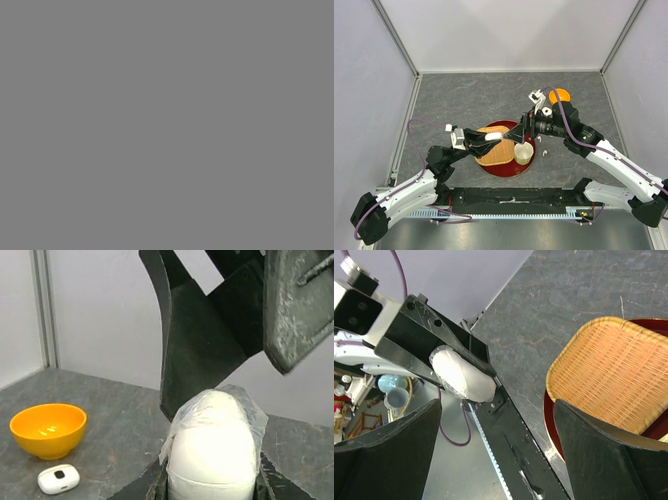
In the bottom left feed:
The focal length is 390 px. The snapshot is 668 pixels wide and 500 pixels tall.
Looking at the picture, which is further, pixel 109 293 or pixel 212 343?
pixel 109 293

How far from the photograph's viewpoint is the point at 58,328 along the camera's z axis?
0.988 m

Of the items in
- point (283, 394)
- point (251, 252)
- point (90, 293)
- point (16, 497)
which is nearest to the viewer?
point (251, 252)

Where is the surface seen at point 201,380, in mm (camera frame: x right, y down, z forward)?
(21, 4, 226)

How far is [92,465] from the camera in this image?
0.615 metres

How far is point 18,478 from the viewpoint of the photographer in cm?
58.1

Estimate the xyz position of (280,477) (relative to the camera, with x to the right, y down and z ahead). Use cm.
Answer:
(3.3, 3.0, 10.6)

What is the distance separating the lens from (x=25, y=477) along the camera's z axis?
0.586 metres

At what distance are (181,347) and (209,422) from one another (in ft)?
0.390

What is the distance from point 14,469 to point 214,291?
481mm

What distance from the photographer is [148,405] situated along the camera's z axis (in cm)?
80.9

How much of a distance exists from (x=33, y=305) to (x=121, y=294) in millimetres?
219

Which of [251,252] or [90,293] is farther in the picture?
[90,293]

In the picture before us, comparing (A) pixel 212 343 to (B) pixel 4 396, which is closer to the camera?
(A) pixel 212 343

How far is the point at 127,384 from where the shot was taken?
897 mm

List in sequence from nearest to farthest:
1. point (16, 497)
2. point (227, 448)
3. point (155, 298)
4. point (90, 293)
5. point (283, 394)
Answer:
1. point (227, 448)
2. point (16, 497)
3. point (283, 394)
4. point (155, 298)
5. point (90, 293)

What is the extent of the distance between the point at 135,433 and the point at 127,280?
0.349 meters

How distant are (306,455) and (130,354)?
472 mm

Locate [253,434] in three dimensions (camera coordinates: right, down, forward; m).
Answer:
(0.027, 0.019, 0.116)

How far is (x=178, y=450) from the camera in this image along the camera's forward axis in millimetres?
108

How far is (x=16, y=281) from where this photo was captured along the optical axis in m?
0.897

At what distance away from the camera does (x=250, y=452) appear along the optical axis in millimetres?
107
